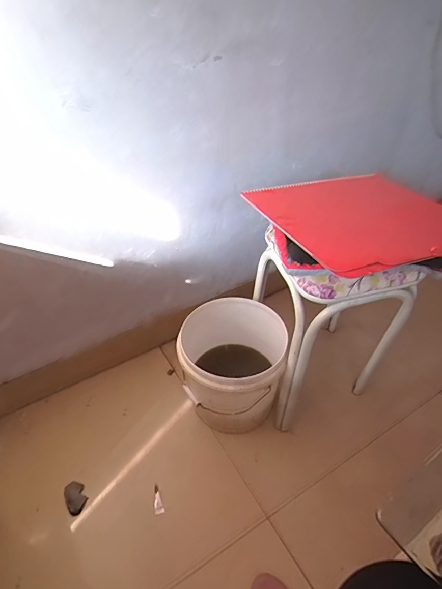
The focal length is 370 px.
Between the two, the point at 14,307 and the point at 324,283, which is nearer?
the point at 324,283

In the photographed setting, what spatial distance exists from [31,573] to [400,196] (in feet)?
3.798

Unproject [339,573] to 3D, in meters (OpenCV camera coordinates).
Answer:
(0.232, 0.547, 0.734)

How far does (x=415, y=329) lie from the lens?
1.637 m

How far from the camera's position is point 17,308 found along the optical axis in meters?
0.892

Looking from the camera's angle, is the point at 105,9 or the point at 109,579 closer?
the point at 105,9

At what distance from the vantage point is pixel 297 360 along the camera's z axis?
2.680ft

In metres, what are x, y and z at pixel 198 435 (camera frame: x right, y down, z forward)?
(-0.059, 0.366, 0.968)

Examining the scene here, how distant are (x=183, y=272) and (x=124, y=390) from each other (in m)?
0.375

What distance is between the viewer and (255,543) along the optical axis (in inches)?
31.07

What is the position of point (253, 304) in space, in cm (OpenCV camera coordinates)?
(8.3, 2.6, 96.5)

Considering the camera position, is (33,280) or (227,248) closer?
(33,280)

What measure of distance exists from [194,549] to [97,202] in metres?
0.778

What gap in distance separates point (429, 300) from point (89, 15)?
1481mm

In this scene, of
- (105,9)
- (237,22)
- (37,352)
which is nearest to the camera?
(105,9)

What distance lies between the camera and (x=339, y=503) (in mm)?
818

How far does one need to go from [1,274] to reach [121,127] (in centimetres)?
40.6

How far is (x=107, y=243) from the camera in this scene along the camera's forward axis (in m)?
0.898

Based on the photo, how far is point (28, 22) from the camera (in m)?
0.608

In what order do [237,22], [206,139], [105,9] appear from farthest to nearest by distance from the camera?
1. [206,139]
2. [237,22]
3. [105,9]

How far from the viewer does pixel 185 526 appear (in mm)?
813

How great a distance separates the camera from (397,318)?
2.684 feet

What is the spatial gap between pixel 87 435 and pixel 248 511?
442 mm
